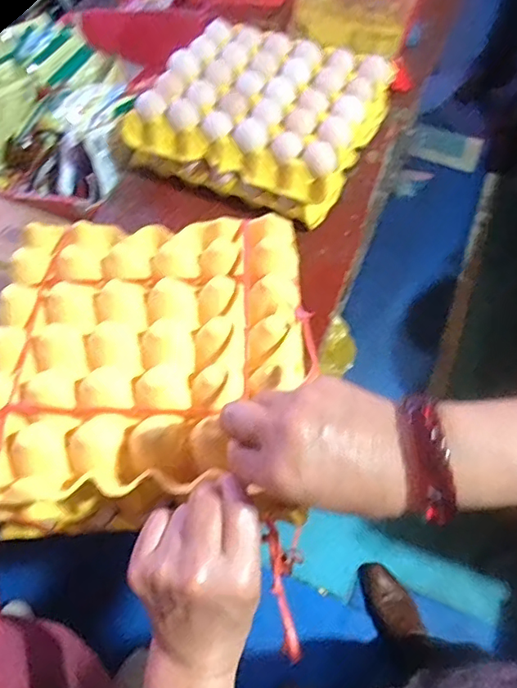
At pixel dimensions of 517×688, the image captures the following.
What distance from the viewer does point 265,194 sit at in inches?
28.71

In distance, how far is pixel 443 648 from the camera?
1245 millimetres

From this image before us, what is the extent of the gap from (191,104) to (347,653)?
121.7cm

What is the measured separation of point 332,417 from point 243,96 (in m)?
0.601

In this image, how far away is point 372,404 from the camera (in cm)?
32.8

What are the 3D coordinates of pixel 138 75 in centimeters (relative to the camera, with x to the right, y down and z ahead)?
(-27.4, -61.5, 124.4)

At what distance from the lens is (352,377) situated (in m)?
1.676

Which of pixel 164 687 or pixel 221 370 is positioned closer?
pixel 164 687

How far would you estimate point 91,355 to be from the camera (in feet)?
1.694

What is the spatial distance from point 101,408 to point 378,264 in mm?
1445

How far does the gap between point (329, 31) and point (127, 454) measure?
0.739 meters

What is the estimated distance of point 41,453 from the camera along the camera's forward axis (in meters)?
0.452

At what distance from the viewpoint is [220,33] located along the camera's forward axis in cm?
86.4

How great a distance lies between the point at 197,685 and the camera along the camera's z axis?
33.5cm

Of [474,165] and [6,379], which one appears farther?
[474,165]

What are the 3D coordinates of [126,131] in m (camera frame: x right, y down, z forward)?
(-0.192, -0.310, 0.790)

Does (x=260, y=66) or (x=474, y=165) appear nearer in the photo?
(x=260, y=66)

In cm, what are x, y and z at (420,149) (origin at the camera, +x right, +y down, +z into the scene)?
(63.3, -76.0, 211.7)

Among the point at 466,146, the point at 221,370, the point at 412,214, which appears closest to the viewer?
the point at 221,370

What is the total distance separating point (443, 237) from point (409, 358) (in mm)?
574

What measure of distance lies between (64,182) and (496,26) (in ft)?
6.710

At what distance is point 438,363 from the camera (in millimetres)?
1719

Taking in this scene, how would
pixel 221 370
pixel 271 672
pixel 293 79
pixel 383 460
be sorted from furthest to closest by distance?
pixel 271 672 → pixel 293 79 → pixel 221 370 → pixel 383 460
